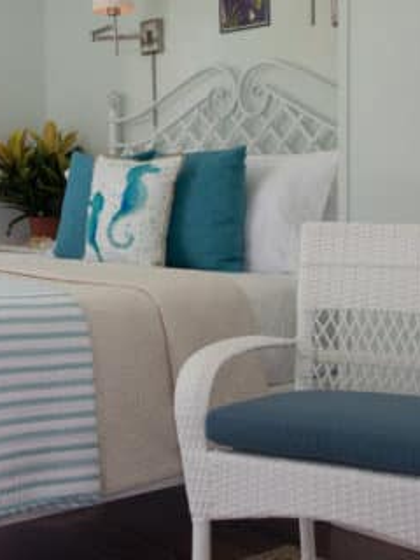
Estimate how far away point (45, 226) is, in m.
4.457
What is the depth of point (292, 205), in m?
3.037
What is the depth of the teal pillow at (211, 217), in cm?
306.1
